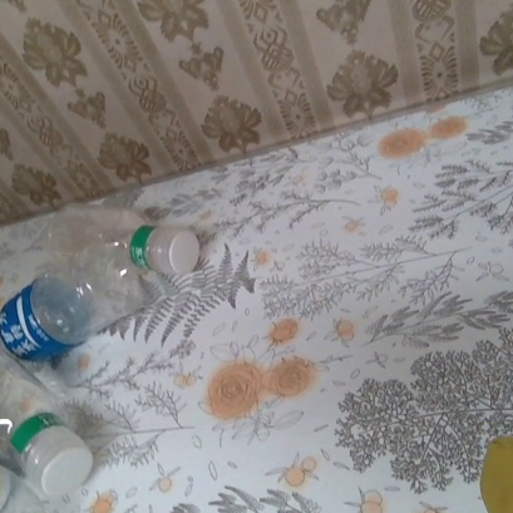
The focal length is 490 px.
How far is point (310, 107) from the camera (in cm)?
50.9
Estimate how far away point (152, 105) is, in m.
0.530
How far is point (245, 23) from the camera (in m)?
0.450
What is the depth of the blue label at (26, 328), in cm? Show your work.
Physical span ≈ 5.9 cm
Edges: (8, 302), (47, 359)
Span in the image = √((47 − 8)² + (359 − 302)²) = 69 px
Depth = focal length × physical span ÷ span in the image = 490 × 5.9 ÷ 69 = 41.9 cm
